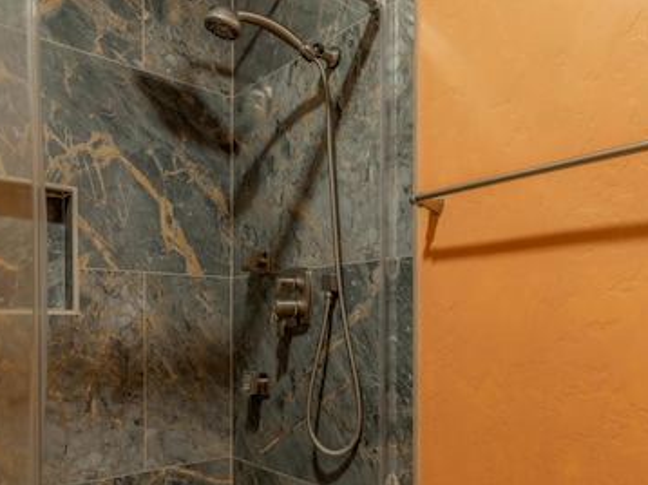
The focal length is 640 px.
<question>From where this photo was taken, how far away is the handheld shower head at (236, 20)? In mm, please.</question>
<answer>1461 mm</answer>
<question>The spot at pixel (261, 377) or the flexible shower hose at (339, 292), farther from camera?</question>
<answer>the spot at pixel (261, 377)</answer>
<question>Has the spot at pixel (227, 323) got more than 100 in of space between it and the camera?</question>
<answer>nope</answer>
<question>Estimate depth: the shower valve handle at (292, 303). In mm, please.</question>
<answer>1669 mm</answer>
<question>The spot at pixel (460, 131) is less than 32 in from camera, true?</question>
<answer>nope</answer>
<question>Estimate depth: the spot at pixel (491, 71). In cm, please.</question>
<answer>124.2 cm</answer>
